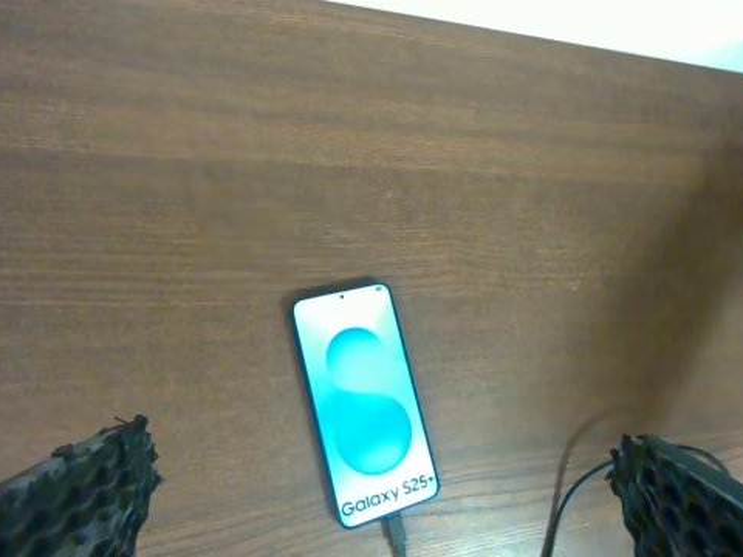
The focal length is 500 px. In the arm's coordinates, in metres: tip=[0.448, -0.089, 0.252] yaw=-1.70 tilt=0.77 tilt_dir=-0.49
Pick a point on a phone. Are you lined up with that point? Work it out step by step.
Phone: pixel (347, 325)
Going straight down, the gripper lands at: (264, 423)
Offset right in the picture ≈ 0.052 m
Offset up in the picture ≈ 0.067 m
Picture right, in the arm's axes = (cos(yaw), sin(yaw)) = (cos(-1.70), sin(-1.70)) = (-0.129, -0.992)
Picture up, in the arm's axes = (-sin(yaw), cos(yaw)) = (0.992, -0.129)
Move = offset right × picture right + offset up × picture up = 0.052 × (-0.129, -0.992) + 0.067 × (0.992, -0.129) = (0.060, -0.060) m
Goal = tip + move = (0.448, -0.089) + (0.060, -0.060) = (0.508, -0.149) m
Distance to move = √(0.060² + (-0.060)²) = 0.085 m
Lined up (within 0.02 m)? 0.085 ≥ 0.02, so no
